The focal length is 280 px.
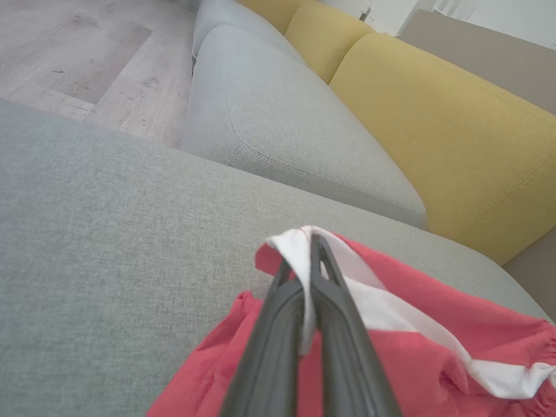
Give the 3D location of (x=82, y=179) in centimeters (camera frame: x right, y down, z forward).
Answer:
(-13.2, -2.0, 20.4)

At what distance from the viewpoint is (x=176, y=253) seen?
186mm

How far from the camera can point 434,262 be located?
1.187ft

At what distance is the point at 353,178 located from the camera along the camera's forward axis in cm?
56.8

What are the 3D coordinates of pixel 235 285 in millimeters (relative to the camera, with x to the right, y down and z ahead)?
(-27, 50, 186)

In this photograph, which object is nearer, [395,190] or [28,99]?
[395,190]

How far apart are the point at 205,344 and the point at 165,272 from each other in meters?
0.052

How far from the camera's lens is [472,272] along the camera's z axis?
0.417 meters

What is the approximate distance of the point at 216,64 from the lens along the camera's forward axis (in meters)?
0.835

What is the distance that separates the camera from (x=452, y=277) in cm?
34.8

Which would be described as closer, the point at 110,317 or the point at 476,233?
the point at 110,317

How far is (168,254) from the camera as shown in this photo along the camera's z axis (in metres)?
0.182

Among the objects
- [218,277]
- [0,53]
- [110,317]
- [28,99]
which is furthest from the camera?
[0,53]

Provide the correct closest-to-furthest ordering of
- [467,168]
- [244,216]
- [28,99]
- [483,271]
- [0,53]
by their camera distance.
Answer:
[244,216] → [483,271] → [467,168] → [28,99] → [0,53]

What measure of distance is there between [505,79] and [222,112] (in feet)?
3.509

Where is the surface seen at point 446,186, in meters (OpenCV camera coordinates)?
(0.447, -0.060, 0.714)

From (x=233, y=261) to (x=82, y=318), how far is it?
89mm

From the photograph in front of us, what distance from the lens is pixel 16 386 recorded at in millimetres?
107

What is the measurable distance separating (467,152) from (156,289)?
79.0 centimetres

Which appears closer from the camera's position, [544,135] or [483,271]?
[483,271]

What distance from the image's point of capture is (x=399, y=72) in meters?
1.016

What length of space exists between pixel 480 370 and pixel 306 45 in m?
2.020

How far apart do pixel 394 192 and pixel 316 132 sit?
0.222 m
